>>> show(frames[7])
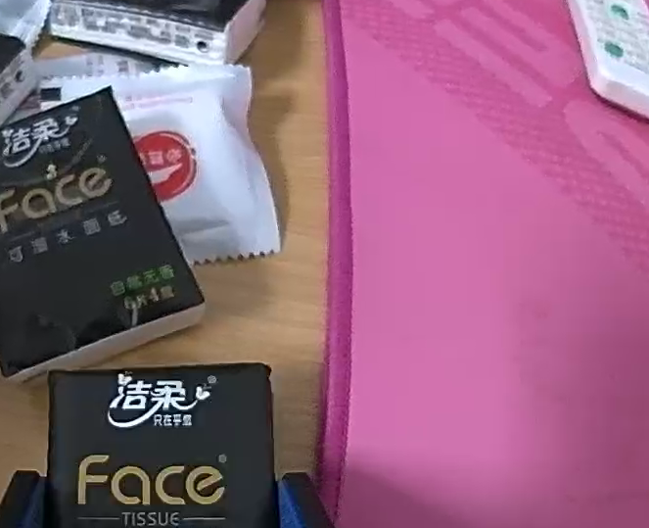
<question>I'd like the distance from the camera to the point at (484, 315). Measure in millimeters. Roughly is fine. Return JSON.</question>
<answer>{"estimate_mm": 157}</answer>
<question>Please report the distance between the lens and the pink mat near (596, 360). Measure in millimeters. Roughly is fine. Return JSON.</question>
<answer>{"estimate_mm": 157}</answer>
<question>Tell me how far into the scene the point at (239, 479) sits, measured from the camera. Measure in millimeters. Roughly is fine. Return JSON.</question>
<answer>{"estimate_mm": 106}</answer>
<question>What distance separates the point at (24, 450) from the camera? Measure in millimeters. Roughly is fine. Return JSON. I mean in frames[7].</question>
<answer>{"estimate_mm": 119}</answer>
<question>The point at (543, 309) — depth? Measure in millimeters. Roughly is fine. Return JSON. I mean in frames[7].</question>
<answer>{"estimate_mm": 162}</answer>
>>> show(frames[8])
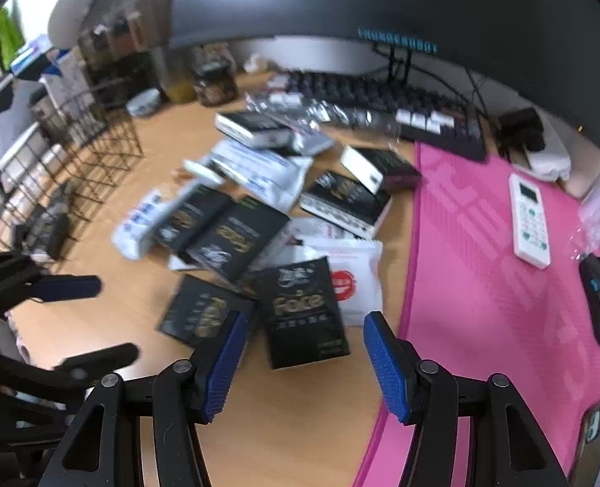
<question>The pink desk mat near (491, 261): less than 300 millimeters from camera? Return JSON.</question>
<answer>{"estimate": true}</answer>
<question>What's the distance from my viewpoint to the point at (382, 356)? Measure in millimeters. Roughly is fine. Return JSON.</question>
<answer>{"estimate_mm": 88}</answer>
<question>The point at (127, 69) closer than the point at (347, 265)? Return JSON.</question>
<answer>{"estimate": false}</answer>
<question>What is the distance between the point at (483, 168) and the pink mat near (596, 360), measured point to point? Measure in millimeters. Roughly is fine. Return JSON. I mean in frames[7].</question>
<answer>{"estimate_mm": 66}</answer>
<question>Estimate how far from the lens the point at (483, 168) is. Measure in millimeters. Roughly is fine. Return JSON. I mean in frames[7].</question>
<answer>{"estimate_mm": 183}</answer>
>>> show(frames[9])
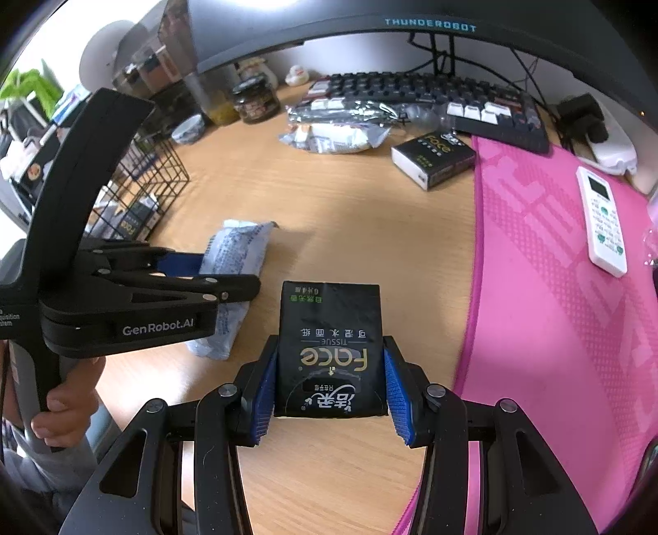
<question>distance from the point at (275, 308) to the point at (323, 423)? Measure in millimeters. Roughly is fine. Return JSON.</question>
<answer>{"estimate_mm": 81}</answer>
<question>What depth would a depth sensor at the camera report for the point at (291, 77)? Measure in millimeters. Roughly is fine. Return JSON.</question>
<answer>{"estimate_mm": 340}</answer>
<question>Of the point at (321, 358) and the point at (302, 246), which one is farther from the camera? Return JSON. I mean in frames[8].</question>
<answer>{"estimate": "point at (302, 246)"}</answer>
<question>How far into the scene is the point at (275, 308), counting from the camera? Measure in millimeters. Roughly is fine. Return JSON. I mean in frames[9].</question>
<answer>{"estimate_mm": 168}</answer>
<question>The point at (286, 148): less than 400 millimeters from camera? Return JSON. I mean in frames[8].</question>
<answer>{"estimate": true}</answer>
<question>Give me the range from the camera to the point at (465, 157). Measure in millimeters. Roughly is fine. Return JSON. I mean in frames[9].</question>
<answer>{"estimate_mm": 168}</answer>
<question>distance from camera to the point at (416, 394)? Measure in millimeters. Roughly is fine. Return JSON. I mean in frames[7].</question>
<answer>{"estimate_mm": 142}</answer>
